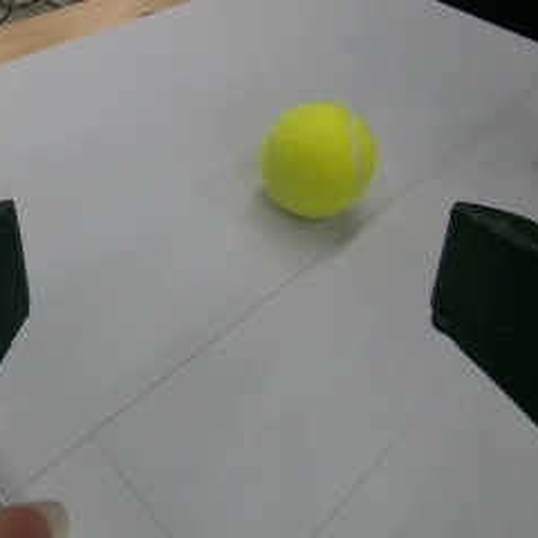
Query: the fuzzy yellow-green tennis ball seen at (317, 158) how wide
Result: 62 millimetres
